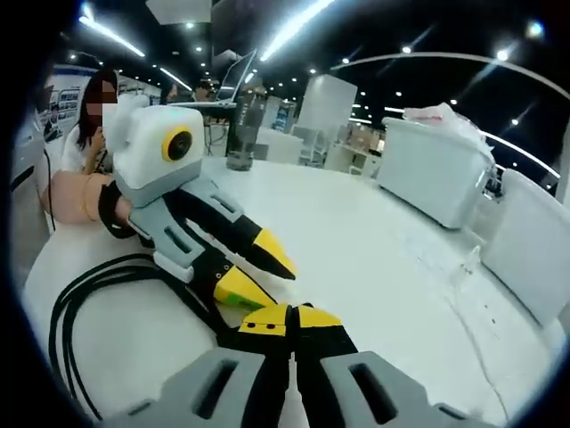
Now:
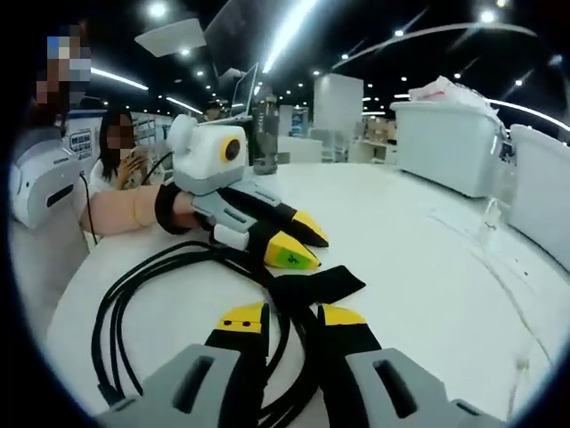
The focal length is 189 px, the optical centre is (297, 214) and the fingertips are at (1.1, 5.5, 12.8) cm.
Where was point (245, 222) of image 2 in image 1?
[189, 252]
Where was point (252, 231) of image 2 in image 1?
[197, 265]
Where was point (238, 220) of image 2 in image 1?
[181, 248]
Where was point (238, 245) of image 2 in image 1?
[181, 277]
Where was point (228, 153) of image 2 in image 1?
[173, 151]
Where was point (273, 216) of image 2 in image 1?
[230, 235]
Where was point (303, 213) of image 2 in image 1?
[268, 233]
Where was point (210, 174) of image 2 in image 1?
[147, 181]
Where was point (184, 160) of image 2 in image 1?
[122, 158]
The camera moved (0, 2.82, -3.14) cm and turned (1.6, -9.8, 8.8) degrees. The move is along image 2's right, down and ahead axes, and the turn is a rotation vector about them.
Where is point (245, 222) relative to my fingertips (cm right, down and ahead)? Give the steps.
In image 1: (189, 252)
Lens distortion: too large to triangulate
Estimated depth ≈ 16.8 cm
Right of the camera ≈ -4.8 cm
Down from the camera ≈ 0.7 cm
From the fingertips = (right, down, depth) − fingertips = (-4.8, 0.7, 16.8) − (1.1, 5.5, 12.8) = (-5.9, -4.8, 4.0) cm
Is that point where the fingertips would close? no
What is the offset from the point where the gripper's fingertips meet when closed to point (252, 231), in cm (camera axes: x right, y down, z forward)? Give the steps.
In image 1: (197, 265)
Lens distortion: too large to triangulate
Estimated depth ≈ 16.1 cm
Right of the camera ≈ -4.0 cm
Down from the camera ≈ 1.5 cm
From the fingertips = (right, down, depth) − fingertips = (-4.0, 1.5, 16.1) − (1.1, 5.5, 12.8) = (-5.1, -4.0, 3.3) cm
Is that point where the fingertips would close? no
